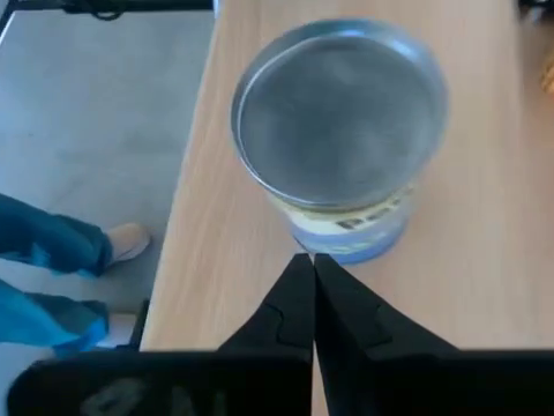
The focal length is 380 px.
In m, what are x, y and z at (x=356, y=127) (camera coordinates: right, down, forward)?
(0.024, -0.025, 0.115)

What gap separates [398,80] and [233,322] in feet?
0.469

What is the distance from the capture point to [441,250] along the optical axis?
18.6 cm

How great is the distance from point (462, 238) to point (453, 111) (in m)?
0.073

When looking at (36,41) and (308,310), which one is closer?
(308,310)

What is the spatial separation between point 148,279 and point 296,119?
48.01 inches

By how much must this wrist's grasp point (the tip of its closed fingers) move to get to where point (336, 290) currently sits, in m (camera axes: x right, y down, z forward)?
(0.000, 0.000, -0.029)

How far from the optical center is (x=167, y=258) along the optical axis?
0.719 ft

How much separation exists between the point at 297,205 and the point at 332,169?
0.015 m

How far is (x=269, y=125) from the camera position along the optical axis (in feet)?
0.391

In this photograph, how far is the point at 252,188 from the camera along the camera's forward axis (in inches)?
8.70

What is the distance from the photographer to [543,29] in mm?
373

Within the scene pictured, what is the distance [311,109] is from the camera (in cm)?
11.9

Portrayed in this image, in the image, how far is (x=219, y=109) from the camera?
9.61 inches

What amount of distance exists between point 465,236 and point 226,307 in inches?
5.06

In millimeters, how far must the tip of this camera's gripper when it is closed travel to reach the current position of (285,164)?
33

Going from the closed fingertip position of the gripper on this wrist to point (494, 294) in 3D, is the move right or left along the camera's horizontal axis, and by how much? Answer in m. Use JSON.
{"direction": "right", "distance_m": 0.090}

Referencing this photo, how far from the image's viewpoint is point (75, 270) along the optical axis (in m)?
1.088

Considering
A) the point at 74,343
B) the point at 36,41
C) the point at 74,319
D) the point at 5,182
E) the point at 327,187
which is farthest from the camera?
the point at 36,41

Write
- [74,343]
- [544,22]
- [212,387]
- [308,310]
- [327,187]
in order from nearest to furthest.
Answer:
[212,387] → [308,310] → [327,187] → [544,22] → [74,343]

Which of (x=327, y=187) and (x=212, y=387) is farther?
(x=327, y=187)

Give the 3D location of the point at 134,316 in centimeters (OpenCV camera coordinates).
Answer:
(-45.0, 34.0, 119.1)

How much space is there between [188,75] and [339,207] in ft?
4.997

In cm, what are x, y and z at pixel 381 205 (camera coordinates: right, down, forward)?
(3.1, -0.1, 11.2)

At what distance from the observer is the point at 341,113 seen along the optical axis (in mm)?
117

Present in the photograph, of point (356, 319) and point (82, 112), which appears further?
point (82, 112)

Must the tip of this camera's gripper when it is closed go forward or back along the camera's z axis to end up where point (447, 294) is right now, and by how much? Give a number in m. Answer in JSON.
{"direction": "forward", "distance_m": 0.070}
